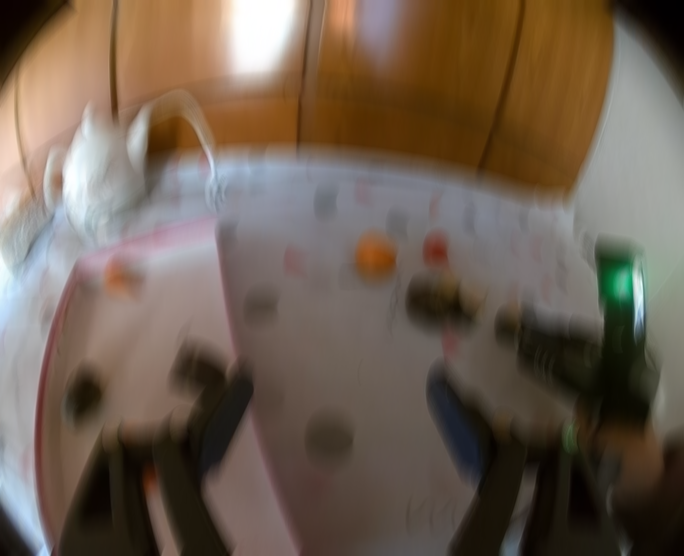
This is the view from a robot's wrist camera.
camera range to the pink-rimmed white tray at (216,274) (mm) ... 229
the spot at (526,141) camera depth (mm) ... 410
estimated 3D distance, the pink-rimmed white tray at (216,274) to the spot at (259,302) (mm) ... 57
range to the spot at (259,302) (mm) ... 216
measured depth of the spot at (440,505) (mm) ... 119
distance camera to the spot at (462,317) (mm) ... 224
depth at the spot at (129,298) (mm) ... 195
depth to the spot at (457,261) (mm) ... 304
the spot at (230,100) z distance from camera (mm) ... 327
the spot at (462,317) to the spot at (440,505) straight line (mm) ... 163
